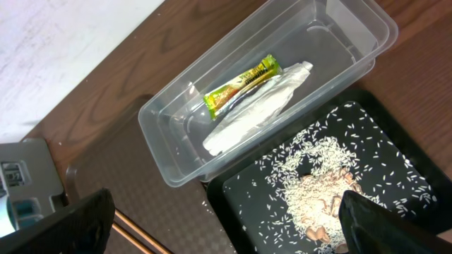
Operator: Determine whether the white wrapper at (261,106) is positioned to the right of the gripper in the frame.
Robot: Yes
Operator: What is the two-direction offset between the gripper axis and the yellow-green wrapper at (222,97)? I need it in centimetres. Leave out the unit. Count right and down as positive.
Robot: (-0.5, 4.3)
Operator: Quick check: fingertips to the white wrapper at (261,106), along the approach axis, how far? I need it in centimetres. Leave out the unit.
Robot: 25.7
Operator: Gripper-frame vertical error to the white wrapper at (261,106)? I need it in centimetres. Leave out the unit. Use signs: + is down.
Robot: 4.7
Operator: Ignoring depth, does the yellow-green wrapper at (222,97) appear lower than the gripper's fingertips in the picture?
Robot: No
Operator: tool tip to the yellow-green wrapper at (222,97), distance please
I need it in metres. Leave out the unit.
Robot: 0.293
